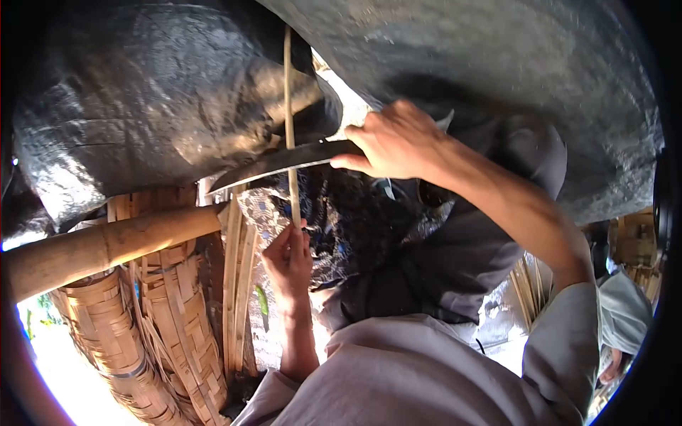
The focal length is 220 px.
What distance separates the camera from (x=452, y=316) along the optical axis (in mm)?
330

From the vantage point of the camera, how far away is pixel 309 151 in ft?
0.983

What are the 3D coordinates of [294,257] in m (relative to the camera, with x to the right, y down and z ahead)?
(-0.056, 0.071, 0.279)

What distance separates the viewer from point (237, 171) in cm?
33.4

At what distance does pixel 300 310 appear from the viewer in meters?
0.270

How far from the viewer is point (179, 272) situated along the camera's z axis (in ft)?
1.575

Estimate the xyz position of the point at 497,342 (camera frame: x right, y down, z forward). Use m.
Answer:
(0.522, 0.451, 0.453)

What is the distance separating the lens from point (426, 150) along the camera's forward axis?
0.203m

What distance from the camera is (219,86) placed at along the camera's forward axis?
0.284 m

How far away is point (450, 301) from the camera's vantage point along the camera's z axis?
1.069 ft

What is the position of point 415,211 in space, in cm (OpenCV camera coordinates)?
(18.5, 1.7, 49.0)

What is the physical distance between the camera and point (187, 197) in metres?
0.546

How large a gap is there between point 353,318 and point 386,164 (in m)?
0.298

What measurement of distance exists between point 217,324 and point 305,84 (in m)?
0.885

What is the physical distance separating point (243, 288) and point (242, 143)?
431 millimetres
